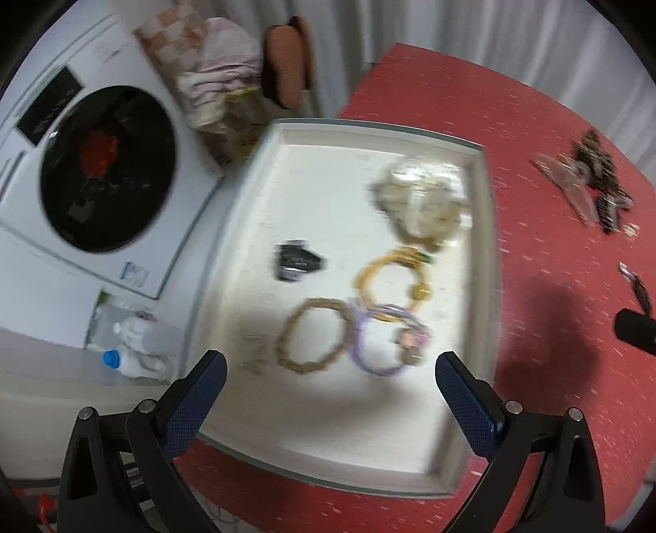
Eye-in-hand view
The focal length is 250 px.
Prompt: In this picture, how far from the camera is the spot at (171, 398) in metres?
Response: Roughly 0.067 m

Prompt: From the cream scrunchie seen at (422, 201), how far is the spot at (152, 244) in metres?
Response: Roughly 0.869 m

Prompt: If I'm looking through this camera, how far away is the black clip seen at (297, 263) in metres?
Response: Roughly 0.178 m

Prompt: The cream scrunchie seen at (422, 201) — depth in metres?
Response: Roughly 0.163 m

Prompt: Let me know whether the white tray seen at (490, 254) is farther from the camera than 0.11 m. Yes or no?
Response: Yes

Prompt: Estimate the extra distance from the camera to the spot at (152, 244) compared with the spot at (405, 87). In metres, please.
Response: Roughly 0.439 m

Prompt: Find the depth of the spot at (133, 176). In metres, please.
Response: Roughly 0.529 m

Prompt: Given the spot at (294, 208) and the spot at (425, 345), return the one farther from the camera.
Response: The spot at (294, 208)

